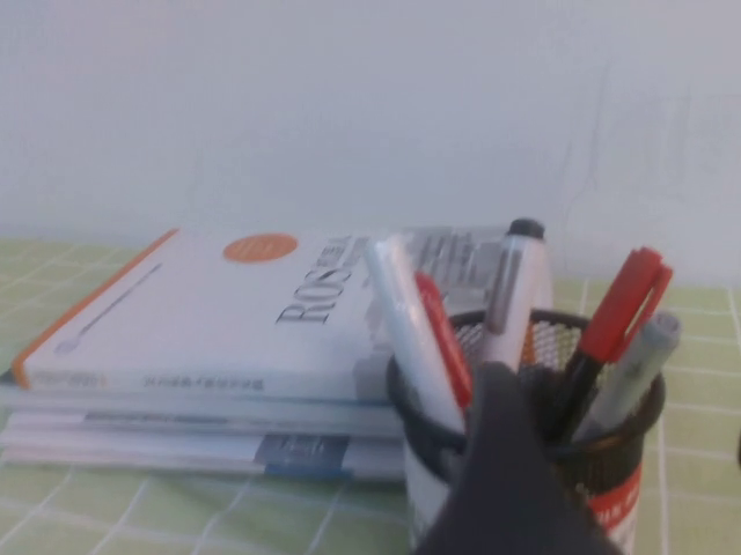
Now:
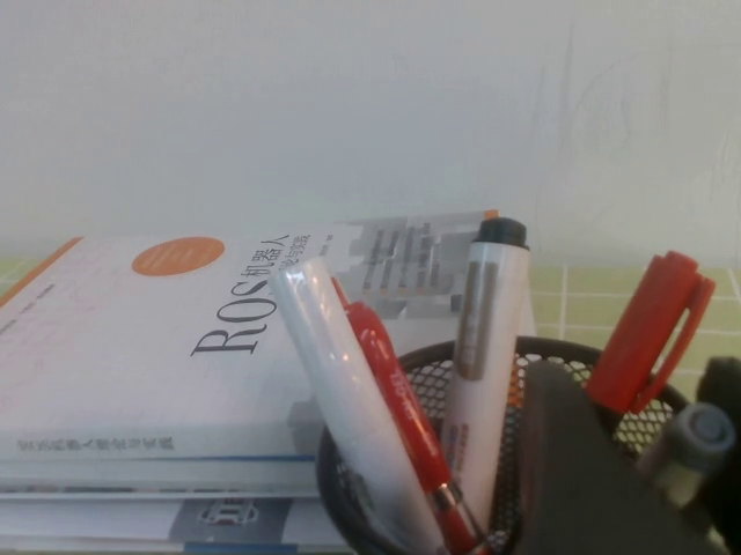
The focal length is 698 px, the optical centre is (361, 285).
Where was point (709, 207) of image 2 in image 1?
[717, 234]
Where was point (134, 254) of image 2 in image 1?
[225, 244]
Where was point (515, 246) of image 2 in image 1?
[536, 239]
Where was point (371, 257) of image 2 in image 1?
[420, 256]
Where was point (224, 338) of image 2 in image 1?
[301, 311]
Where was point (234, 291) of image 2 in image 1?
[307, 277]
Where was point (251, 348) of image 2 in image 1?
[323, 320]
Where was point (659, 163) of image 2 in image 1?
[674, 193]
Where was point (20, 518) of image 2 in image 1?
[136, 440]
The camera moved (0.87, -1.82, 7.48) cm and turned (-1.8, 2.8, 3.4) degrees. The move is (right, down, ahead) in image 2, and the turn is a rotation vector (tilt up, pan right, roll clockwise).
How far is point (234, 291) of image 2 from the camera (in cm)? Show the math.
Match in image 1: (307, 277)
Lens distortion: small
Corrected for the turn = (307, 277) rotated by (1.8, -2.8, -3.4) degrees = (271, 259)
Shift in x = 271 - 234 = 37 px
Pixels from centre = 271 - 361 = -90 px
Depth = (focal length * move right - pixels from centre * move ahead) / shift = (698 * 0.87 - (-90) * 7.48) / 37 = (607.26 - (-673.2)) / 37 = 1280.46 / 37 = 34.6 cm
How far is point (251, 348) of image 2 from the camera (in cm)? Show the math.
Match in image 1: (323, 320)
Lens distortion: small
Corrected for the turn = (323, 320) rotated by (1.8, -2.8, -3.4) degrees = (290, 301)
Shift in y = 301 - 348 = -47 px
Pixels from centre = 301 - 285 = 16 px
Depth = (focal length * move down - pixels from centre * move ahead) / shift = (698 * (-1.82) - 16 * 7.48) / (-47) = (-1270.36 - 119.68) / (-47) = -1390.04 / (-47) = 29.6 cm
